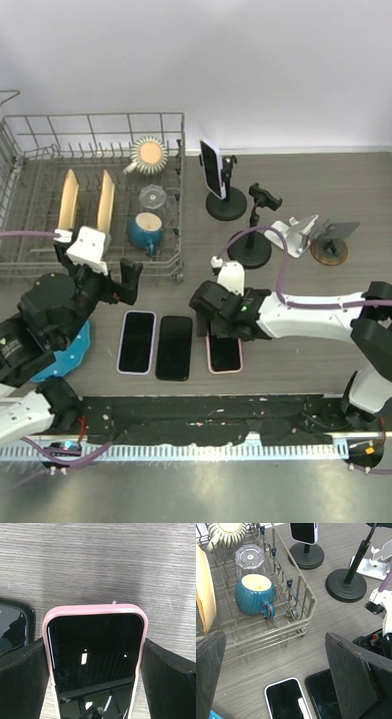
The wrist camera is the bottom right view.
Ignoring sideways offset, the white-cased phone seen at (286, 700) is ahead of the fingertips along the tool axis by 1.6 cm.
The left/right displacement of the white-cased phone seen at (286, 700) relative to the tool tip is 1.8 cm right.
